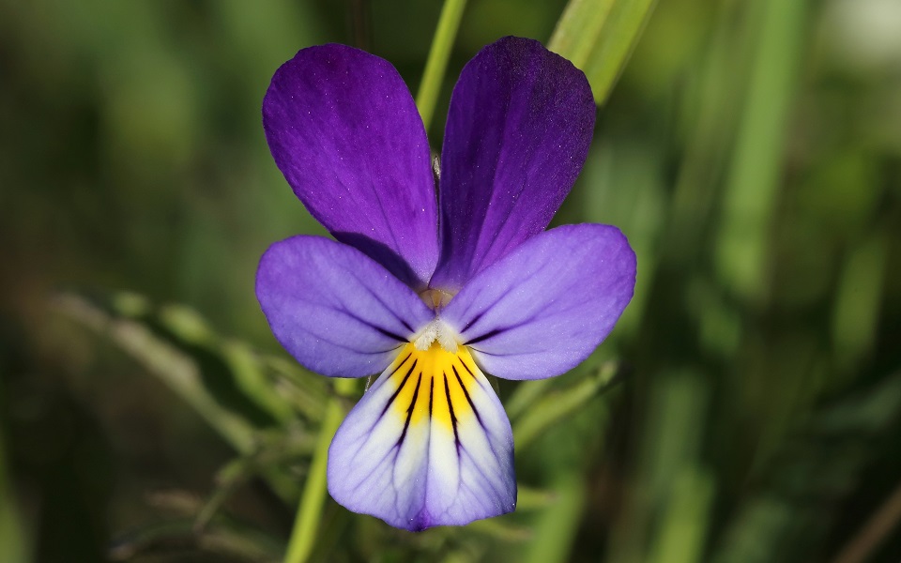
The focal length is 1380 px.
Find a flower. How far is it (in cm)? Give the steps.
Position in the image: (436, 266)
Opposite edges: (429, 525), (489, 45)
Size in the image = sqrt((489 - 429)^2 + (525 - 45)^2) = 484 px
Actual size ≈ 2.3 cm
Depth = focal length * actual size / size in the image = 1380 * 2.3 / 484 = 6.6 cm
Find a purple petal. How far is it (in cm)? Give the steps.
Position in the image: (508, 152)
Opposite edges: (459, 287), (545, 49)
Size in the image = sqrt((545 - 459)^2 + (287 - 49)^2) = 253 px
Actual size ≈ 1.2 cm
Depth = focal length * actual size / size in the image = 1380 * 1.2 / 253 = 6.5 cm
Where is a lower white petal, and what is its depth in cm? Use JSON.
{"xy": [426, 444], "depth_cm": 6.7}
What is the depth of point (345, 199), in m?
0.07
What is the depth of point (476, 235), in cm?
6.9
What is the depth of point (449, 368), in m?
0.07
